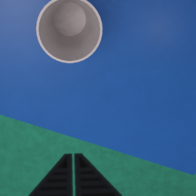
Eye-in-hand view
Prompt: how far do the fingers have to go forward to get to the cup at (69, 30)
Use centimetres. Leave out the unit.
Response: 30.4

